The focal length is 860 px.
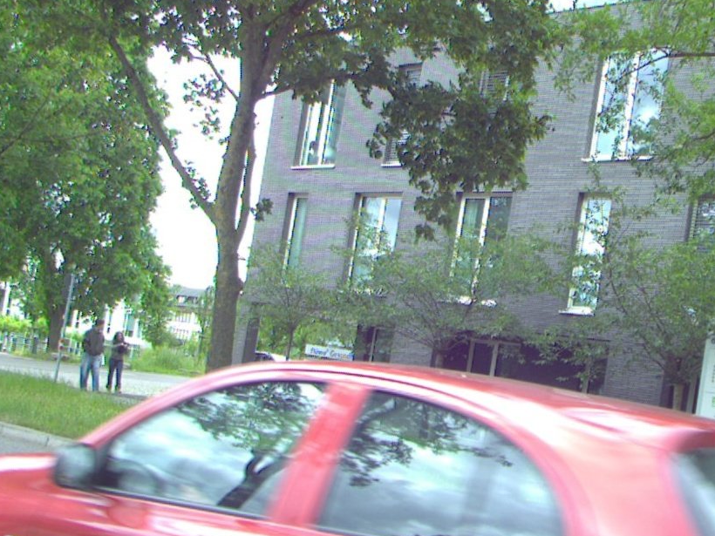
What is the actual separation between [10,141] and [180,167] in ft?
27.0

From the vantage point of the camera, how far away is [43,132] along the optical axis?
57.4 ft

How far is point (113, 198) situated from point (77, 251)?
156 inches

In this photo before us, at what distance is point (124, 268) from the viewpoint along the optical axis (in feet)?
118

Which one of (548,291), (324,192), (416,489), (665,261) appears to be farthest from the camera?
(324,192)

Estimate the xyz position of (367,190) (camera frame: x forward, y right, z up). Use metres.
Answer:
(24.36, 0.33, 2.02)

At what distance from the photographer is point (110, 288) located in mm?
36448

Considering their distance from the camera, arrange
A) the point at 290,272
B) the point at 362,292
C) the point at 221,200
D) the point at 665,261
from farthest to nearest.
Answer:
the point at 290,272
the point at 362,292
the point at 665,261
the point at 221,200

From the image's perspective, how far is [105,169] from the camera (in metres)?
35.4

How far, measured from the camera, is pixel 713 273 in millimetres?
13882

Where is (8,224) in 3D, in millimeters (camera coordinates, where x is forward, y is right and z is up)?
(36381, -13787, 1532)

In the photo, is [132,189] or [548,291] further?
[132,189]

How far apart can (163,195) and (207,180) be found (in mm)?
27011

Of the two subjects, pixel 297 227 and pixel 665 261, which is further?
pixel 297 227

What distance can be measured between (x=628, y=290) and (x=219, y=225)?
733cm

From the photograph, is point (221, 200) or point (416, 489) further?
point (221, 200)

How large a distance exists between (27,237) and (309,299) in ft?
67.1

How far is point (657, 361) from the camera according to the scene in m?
14.5

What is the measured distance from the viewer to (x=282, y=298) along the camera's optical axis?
2104cm

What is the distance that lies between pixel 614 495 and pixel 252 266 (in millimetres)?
19396

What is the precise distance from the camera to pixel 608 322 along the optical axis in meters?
15.8

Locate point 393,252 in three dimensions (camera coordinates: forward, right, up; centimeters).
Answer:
(1942, 84, 31)

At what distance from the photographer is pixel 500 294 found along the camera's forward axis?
57.5 ft
